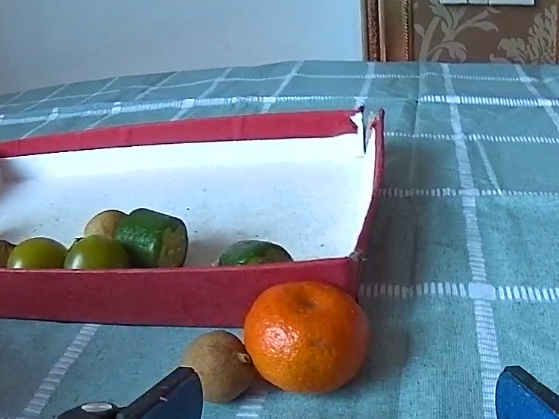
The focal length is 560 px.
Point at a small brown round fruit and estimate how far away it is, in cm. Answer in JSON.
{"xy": [220, 359], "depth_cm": 18.7}
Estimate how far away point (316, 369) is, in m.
0.182
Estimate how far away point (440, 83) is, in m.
0.559
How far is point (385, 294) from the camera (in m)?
0.250
